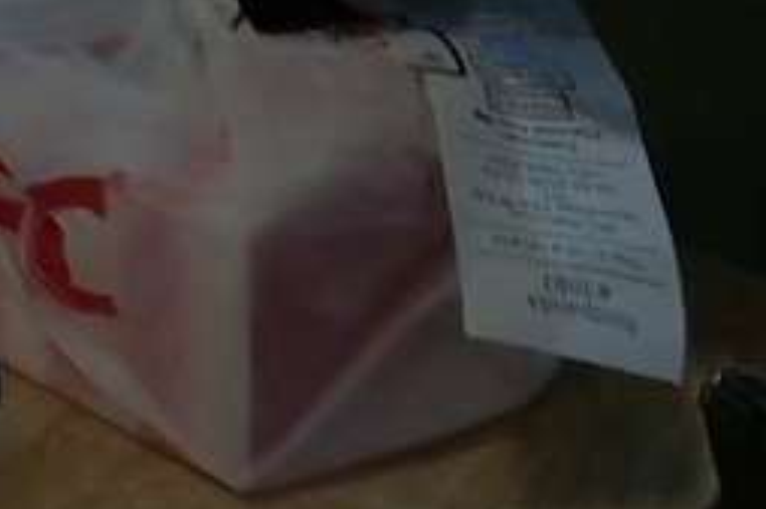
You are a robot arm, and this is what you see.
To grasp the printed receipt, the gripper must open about 1.7 in.
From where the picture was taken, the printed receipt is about 10.0 in away.
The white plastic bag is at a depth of 10.5 in.
